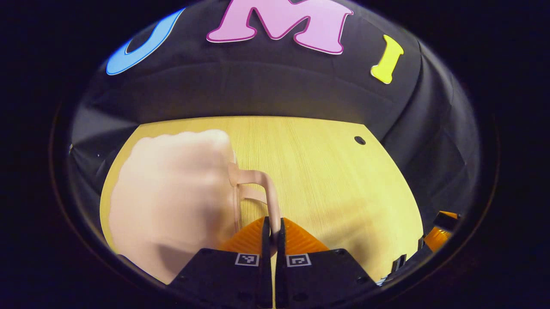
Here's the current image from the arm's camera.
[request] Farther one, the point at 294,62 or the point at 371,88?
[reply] point at 371,88
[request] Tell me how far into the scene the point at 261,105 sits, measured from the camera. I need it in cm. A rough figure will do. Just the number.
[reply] 44
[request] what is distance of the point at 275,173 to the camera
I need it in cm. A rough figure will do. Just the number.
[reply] 35
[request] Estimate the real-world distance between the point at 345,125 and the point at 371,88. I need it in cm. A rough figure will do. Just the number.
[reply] 23
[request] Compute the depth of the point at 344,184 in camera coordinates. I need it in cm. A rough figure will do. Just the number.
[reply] 34
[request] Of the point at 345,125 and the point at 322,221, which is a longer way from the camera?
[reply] point at 345,125
